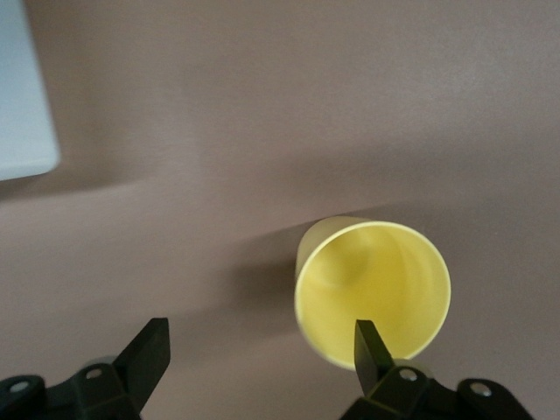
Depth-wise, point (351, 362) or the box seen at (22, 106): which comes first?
point (351, 362)
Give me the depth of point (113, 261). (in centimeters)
about 23.4 cm
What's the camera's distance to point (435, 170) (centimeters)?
about 24.0 cm
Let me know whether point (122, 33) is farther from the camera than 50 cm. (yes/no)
no
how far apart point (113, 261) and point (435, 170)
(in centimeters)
about 23.5 cm
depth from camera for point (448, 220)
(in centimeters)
about 24.6 cm
